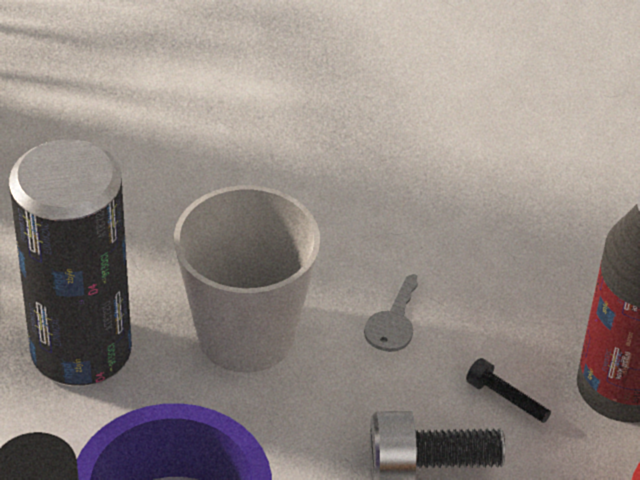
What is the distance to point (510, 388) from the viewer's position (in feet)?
3.221

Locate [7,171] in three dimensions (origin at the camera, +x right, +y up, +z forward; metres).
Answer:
(-0.179, 0.039, 1.090)

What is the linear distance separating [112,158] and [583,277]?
0.937ft

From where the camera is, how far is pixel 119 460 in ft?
3.023

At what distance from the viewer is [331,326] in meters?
1.020

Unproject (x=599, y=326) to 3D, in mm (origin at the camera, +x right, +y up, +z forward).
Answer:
(139, -43, 949)

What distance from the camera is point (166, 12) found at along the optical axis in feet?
3.898

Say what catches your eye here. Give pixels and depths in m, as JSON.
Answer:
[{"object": "bolt", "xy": [427, 447], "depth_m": 0.935}, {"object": "cup", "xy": [246, 256], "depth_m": 1.009}]

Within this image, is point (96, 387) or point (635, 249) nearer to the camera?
point (635, 249)

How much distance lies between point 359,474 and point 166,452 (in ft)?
0.322

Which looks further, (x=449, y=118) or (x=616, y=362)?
(x=449, y=118)

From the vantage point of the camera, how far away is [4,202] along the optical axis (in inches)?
42.27

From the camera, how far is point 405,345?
39.80 inches

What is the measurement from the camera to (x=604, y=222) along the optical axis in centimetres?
107.9

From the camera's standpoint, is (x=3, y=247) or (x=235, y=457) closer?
(x=235, y=457)

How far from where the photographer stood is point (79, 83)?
1.142 m

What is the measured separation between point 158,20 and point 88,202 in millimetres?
314

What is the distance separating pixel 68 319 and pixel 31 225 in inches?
2.54
